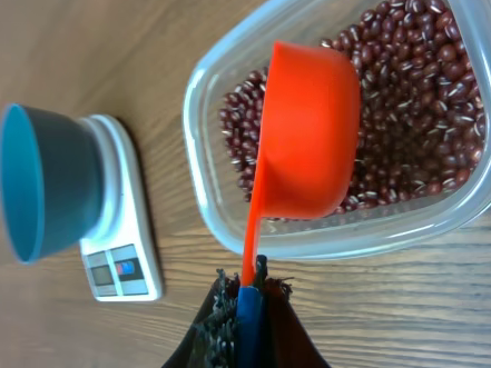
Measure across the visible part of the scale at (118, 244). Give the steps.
Real size ≈ 21.2 cm
Edge pixels: (92, 115), (128, 301)
Size in the image = √((128 − 92)² + (301 − 115)²) = 189 px
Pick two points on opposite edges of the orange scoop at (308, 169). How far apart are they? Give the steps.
Real size ≈ 2.9 cm
Edge pixels: (256, 162), (350, 175)
Size in the image = √((350 − 256)² + (175 − 162)²) = 95 px
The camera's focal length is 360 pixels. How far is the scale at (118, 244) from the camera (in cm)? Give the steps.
Depth = focal length × real size ÷ size in the image = 360 × 21.2 ÷ 189 = 40.4 cm
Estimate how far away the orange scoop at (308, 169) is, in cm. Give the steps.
Depth = focal length × real size ÷ size in the image = 360 × 2.9 ÷ 95 = 11.0 cm
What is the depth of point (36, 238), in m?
0.41
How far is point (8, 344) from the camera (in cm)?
86.8
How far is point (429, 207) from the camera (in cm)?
13.1
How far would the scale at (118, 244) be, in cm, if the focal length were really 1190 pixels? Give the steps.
Depth = focal length × real size ÷ size in the image = 1190 × 21.2 ÷ 189 = 133.5 cm
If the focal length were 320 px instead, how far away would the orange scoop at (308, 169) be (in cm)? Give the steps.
Depth = focal length × real size ÷ size in the image = 320 × 2.9 ÷ 95 = 9.8 cm
